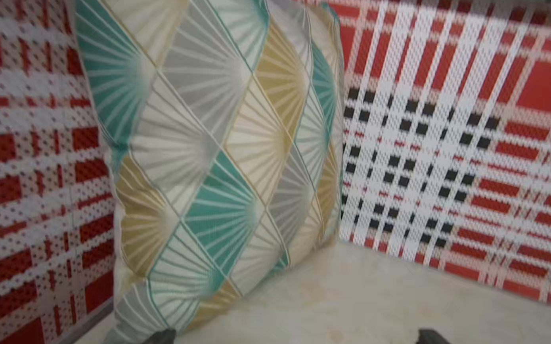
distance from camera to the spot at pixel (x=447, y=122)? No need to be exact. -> 19 in.
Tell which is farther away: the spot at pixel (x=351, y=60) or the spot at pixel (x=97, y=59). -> The spot at pixel (x=351, y=60).
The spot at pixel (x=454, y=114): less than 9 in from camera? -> Nope.
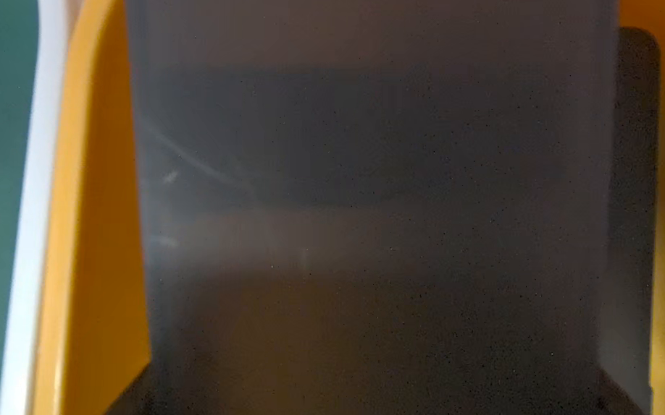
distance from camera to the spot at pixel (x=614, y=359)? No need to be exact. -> 5 in.
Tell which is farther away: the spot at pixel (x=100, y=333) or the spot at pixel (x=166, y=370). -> The spot at pixel (x=100, y=333).
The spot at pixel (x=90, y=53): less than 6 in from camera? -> Yep.
